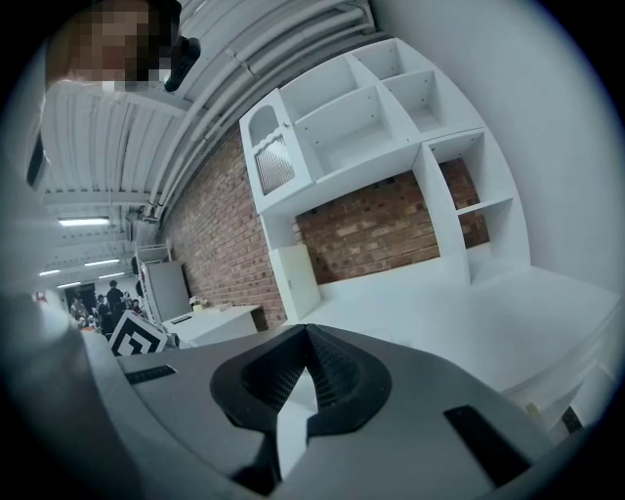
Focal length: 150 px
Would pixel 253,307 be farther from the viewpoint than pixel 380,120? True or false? true
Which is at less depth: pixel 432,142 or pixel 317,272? pixel 432,142
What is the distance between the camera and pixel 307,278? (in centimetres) around 70.3 centimeters
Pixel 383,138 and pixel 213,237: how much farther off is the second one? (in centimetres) around 72.7 centimeters
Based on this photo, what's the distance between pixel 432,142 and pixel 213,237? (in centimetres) around 169.5 centimeters
